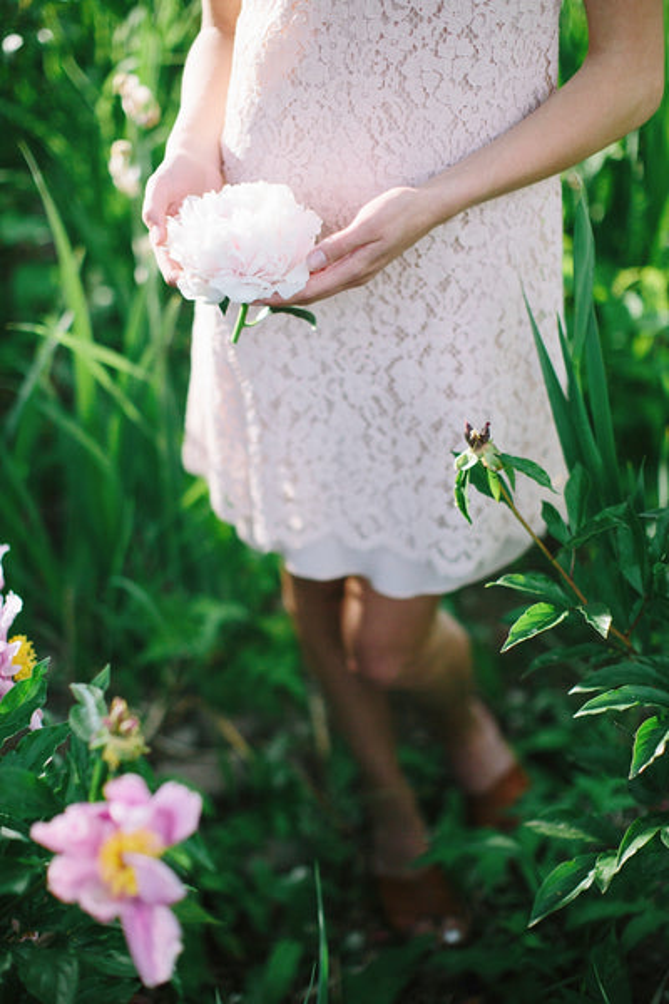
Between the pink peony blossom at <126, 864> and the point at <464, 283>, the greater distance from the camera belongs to the point at <464, 283>.
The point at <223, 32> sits 1.31 m from the camera.
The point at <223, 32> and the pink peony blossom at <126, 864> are 0.81 m apart.
